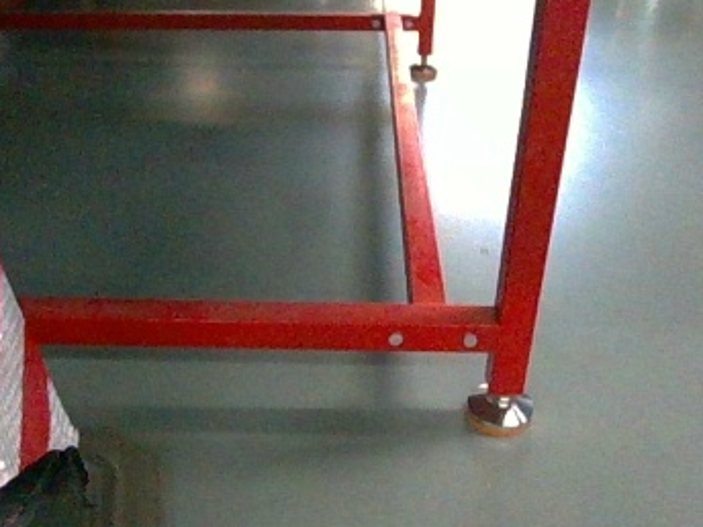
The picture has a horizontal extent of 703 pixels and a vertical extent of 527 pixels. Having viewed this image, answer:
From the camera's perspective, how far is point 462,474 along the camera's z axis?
0.906 meters

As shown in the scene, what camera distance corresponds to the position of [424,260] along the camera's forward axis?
1.023 m

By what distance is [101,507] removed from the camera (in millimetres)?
808

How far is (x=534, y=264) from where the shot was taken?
860mm

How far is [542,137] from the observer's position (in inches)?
30.72

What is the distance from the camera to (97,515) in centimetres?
79.5

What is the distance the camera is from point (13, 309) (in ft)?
2.155

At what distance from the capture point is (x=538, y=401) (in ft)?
3.334

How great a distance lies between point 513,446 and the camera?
94.5 centimetres
